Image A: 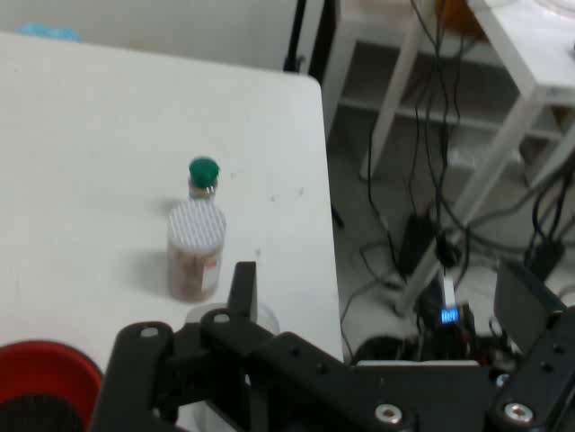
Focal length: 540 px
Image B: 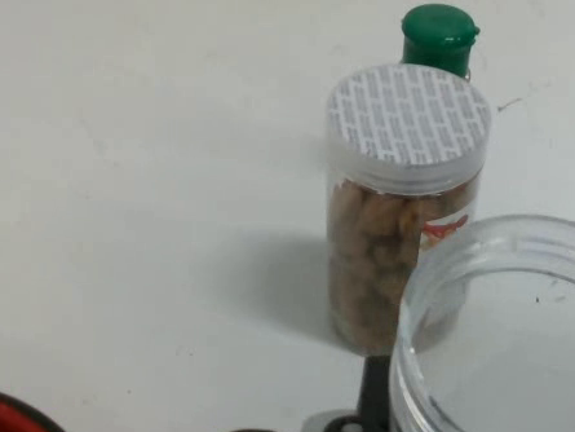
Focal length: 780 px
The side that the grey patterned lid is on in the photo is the right.
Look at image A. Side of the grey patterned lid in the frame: left.
